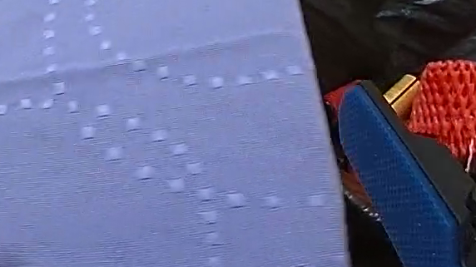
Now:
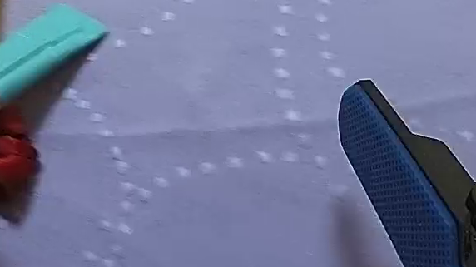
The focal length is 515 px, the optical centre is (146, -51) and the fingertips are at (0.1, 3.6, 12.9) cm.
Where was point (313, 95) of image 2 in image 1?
[72, 50]
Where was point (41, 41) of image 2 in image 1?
out of view
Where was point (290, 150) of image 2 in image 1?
[48, 97]
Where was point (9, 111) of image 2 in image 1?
out of view
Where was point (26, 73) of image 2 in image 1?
out of view
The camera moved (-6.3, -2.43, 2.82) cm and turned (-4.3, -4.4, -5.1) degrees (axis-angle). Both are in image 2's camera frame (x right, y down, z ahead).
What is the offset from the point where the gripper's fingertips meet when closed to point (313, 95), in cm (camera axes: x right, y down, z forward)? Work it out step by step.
Same point in image 1: (72, 50)
Lens distortion: significant, but it mostly cancels in the depth
Without the rotation = (72, 50) rotated by (4.3, 4.4, 5.1) degrees = (106, 5)
Parallax in x = 106 - 313 = -207 px
Pixels from centre = 106 - 146 = -40 px
Depth = (focal length * move right - pixels from centre * move ahead) / parallax = (515 * (-6.3) - (-40) * 2.82) / (-207) = (-3244.5 - (-112.8)) / (-207) = -3131.7 / (-207) = 15.1 cm
Right of the camera: about 5.2 cm
Down from the camera: about 4.6 cm
Offset = (right, down, depth) - fingertips = (5.2, 4.6, 15.1) - (0.1, 3.6, 12.9) = (5.1, 1.0, 2.2) cm
Would the fingertips close on that exact spot? no
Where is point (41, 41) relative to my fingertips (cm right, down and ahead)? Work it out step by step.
Same point in image 1: out of view, so can't triangulate
Depth: about 16.2 cm
Right of the camera = (x - centre x) * depth / focal length = (41 - 146) * 16.2 / 515 = -3.3 cm
Down from the camera = (y - centre y) * depth / focal length = (41 - (-51)) * 16.2 / 515 = 2.9 cm
Offset = (right, down, depth) - fingertips = (-3.3, 2.9, 16.2) - (0.1, 3.6, 12.9) = (-3.4, -0.7, 3.3) cm
Would the fingertips close on that exact spot? no
